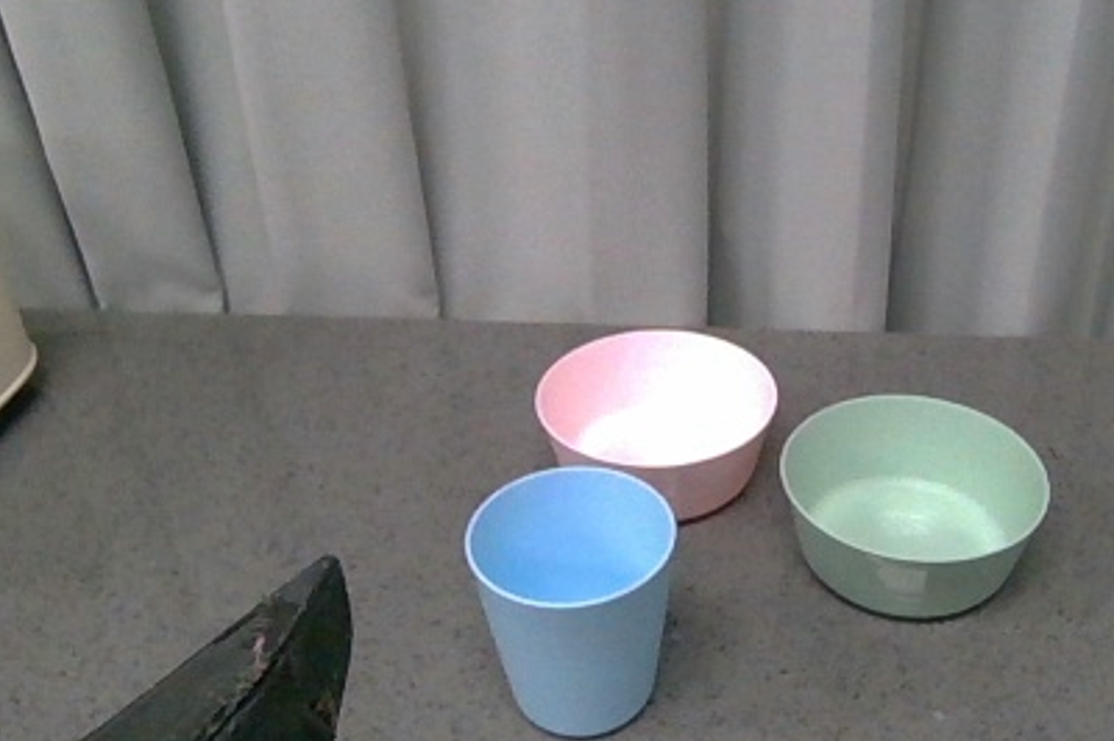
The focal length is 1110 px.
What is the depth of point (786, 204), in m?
0.68
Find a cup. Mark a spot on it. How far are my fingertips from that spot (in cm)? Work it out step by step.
Where the fingertips would meet: at (779, 588), depth ~ 10.0 cm
Cup: at (569, 547), depth ~ 45.2 cm
Ahead = object depth - fingertip depth = 45.2 - 10.0 = 35.2 cm
Right of the fingertips ~ -5.8 cm
Down from the fingertips ~ 6.2 cm
Straight-line distance = sqrt(ahead**2 + right**2 + down**2) = sqrt(35.2**2 + (-5.8)**2 + 6.2**2) = 36.2 cm
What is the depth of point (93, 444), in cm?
59.8
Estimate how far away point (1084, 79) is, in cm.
62.1
